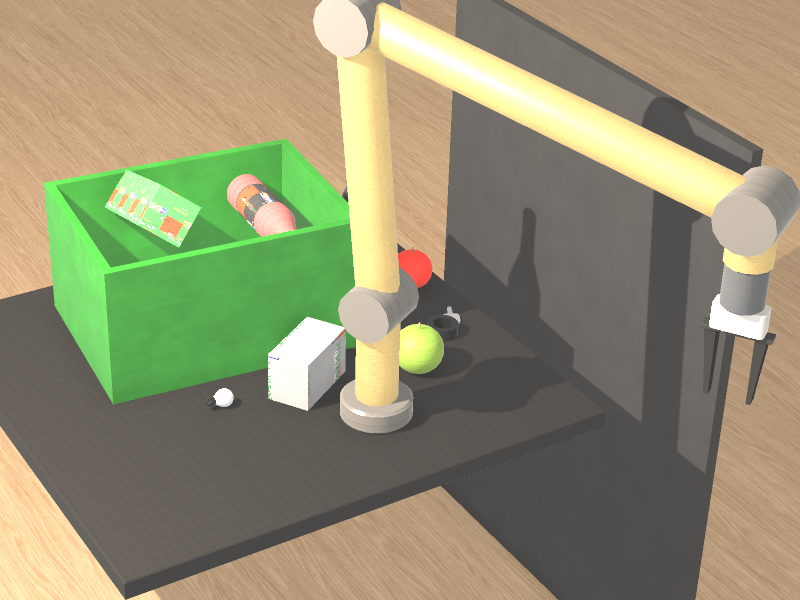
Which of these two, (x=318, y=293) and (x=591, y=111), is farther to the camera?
(x=318, y=293)

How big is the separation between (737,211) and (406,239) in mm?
2393

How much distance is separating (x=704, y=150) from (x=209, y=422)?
821 millimetres

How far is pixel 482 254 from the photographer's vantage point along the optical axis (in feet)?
10.337

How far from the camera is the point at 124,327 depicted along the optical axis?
247.5 cm

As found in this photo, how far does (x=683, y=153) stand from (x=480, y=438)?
23.38 inches

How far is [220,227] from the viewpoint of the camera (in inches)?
110.64

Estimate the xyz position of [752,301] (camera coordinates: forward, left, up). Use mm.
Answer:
(2107, -428, -2)

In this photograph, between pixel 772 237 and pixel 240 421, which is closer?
pixel 772 237

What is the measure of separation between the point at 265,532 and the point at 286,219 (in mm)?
559

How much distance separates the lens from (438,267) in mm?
4282

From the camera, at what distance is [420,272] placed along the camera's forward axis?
2.800 meters

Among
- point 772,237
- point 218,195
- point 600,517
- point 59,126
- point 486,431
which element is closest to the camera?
point 772,237

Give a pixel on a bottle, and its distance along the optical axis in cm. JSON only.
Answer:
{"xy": [259, 206], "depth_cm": 267.9}

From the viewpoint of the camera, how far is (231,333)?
8.410ft

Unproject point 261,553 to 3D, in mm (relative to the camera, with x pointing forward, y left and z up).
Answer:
(3327, 265, -486)

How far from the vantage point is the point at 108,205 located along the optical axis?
267.4cm

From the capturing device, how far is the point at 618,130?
209.8 centimetres

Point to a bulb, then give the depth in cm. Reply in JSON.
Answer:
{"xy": [221, 398], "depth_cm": 251.6}
